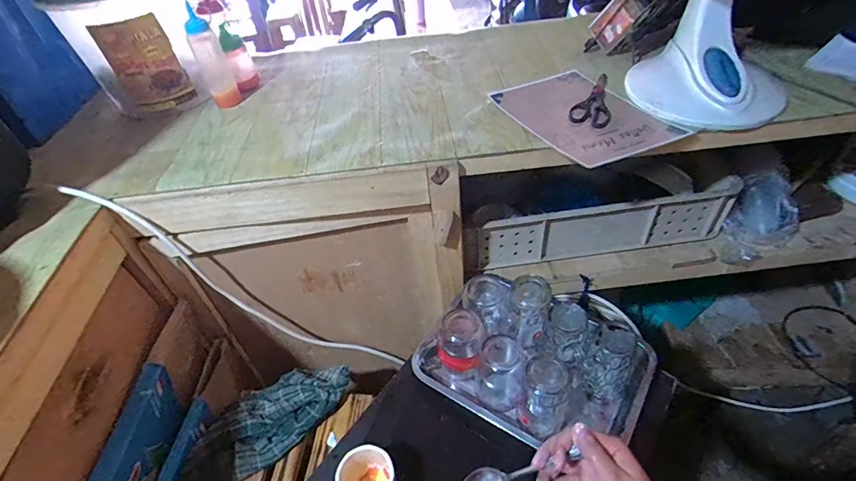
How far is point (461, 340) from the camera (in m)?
0.691
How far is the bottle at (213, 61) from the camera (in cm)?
86.6
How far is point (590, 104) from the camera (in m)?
0.804
